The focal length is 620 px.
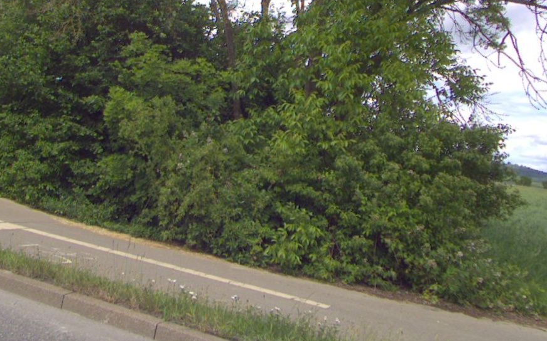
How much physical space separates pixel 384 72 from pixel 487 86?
191 centimetres

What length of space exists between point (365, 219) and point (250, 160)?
2310 mm

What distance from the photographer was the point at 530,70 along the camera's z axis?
10041 mm

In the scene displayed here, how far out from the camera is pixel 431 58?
455 inches

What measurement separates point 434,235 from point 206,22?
7.38 metres

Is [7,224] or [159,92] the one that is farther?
[159,92]

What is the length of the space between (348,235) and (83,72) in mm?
6486

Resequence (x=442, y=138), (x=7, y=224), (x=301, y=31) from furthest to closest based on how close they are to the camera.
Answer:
(x=301, y=31) > (x=442, y=138) > (x=7, y=224)

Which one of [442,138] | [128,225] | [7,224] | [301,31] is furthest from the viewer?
[301,31]

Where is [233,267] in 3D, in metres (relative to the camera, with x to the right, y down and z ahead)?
(-0.65, 1.50, 9.94)

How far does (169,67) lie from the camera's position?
13.4 m

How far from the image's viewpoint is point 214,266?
9665mm

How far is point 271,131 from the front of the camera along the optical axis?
13009 mm

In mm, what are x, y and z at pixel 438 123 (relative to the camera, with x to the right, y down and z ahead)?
(2610, -736, 10399)

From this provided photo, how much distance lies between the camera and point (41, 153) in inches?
515

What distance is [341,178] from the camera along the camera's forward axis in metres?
10.6

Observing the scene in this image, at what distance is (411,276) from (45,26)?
8.94m

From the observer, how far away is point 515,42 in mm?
10841

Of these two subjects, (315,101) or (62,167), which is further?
(62,167)

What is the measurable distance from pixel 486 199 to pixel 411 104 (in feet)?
6.49

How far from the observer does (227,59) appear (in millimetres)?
13978

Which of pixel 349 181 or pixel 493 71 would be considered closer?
pixel 349 181

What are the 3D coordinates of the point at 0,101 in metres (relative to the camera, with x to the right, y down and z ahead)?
(-6.41, -1.55, 13.85)
